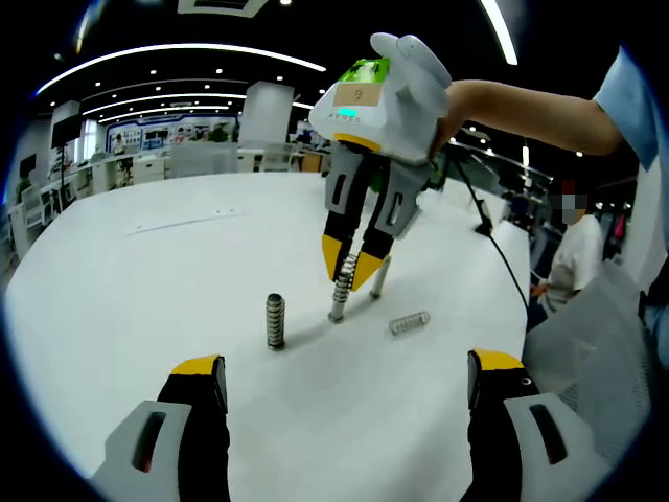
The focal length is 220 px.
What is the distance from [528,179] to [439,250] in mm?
5944

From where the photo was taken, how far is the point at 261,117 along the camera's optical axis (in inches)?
166.28

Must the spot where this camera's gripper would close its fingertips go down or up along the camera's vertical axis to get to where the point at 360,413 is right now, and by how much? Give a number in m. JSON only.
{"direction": "down", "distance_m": 0.069}

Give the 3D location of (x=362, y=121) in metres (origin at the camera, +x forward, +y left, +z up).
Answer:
(0.098, -0.009, 0.067)

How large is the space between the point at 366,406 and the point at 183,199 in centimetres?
66.9

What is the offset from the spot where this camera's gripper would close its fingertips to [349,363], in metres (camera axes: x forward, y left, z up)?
(0.074, -0.002, -0.043)

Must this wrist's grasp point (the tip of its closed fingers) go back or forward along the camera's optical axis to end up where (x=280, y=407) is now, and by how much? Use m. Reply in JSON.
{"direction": "forward", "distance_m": 0.021}

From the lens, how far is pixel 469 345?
22.7cm

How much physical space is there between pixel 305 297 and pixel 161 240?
301 mm

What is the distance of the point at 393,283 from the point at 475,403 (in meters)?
0.27

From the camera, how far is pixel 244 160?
2.30 metres

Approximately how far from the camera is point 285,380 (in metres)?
0.16

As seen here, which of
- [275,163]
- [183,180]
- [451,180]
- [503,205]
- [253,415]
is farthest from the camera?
[275,163]

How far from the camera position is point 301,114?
5329 millimetres

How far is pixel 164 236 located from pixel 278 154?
3.05 meters

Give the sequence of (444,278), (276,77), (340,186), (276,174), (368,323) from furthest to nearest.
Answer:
(276,77), (276,174), (444,278), (368,323), (340,186)

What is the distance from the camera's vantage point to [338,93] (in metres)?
0.10

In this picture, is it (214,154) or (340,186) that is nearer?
(340,186)

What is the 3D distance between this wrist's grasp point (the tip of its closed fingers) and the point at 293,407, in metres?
0.08

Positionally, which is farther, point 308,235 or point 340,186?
point 308,235

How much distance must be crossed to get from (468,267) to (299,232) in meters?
0.38

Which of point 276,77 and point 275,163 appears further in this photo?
point 276,77

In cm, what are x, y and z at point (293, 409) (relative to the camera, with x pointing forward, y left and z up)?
(13.8, 3.9, -12.0)

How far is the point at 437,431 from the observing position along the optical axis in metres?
0.13

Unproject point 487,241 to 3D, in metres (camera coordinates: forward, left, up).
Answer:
(0.691, -0.526, 0.048)

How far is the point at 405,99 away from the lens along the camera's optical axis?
9.4cm

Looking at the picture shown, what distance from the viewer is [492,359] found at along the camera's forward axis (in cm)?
8.0
